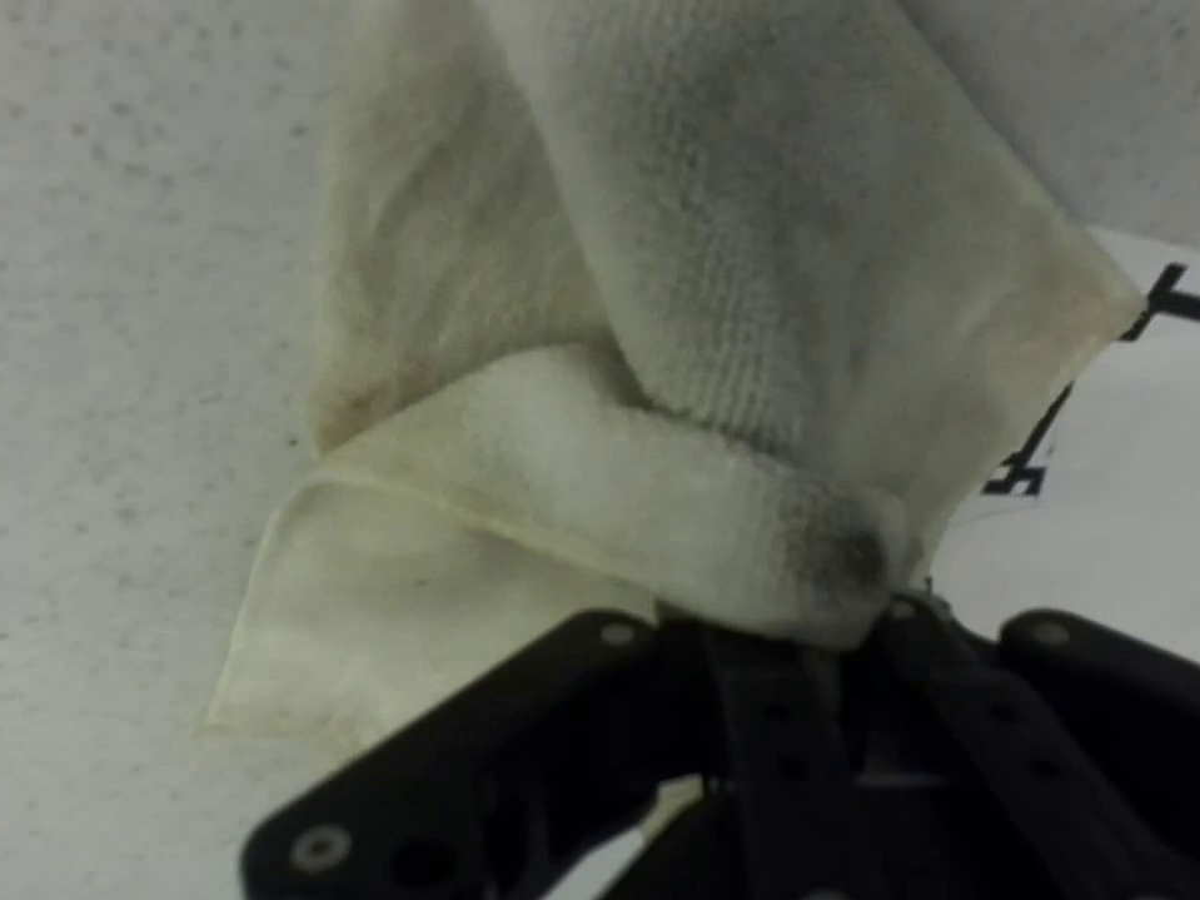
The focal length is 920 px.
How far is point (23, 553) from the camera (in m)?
0.19
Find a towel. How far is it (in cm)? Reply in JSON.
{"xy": [720, 298], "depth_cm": 14.7}
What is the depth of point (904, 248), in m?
0.18
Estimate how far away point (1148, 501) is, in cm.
26.5
